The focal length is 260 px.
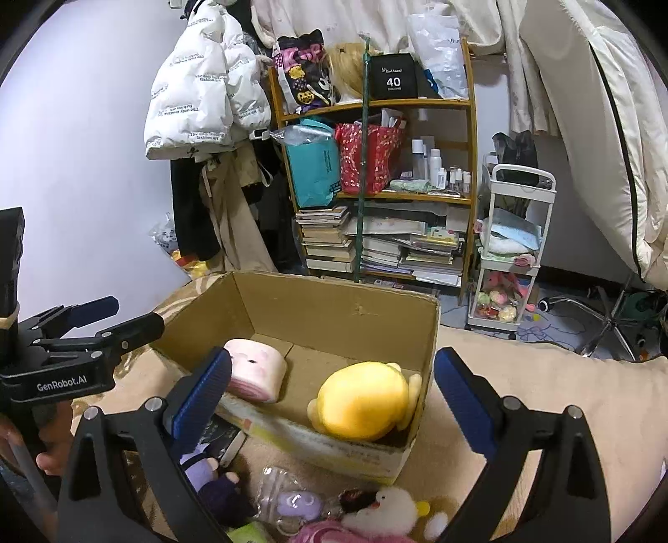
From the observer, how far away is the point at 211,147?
0.759 metres

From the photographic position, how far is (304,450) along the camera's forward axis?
161 mm

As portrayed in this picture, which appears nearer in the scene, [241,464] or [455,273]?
[241,464]

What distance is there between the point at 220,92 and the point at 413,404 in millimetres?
890

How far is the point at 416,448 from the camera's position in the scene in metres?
0.196

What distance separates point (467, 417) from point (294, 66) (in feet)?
3.185

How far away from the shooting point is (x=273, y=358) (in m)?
0.259

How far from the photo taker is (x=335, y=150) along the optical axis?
811 millimetres

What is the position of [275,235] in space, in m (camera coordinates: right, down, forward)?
(-0.272, -0.195, 1.174)

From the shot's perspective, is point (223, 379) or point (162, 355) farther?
point (162, 355)

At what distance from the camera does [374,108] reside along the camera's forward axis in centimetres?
69.7

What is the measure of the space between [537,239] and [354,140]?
67.0cm

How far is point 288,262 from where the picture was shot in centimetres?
121.9

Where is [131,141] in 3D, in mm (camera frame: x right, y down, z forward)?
(-910, -608, 766)

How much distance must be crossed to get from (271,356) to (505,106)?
1.116 metres

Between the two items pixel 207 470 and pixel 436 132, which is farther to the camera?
pixel 436 132

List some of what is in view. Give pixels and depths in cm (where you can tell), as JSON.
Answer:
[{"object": "open cardboard box", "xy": [334, 304], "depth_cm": 26.4}, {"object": "white trolley", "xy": [513, 259], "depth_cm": 61.0}, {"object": "white duck plush", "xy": [385, 509]}, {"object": "yellow plush", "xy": [363, 401], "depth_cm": 19.4}, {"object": "clear bag", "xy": [294, 503]}, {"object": "purple-haired doll", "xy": [208, 476], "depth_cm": 15.6}]

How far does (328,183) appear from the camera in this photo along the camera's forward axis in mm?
869
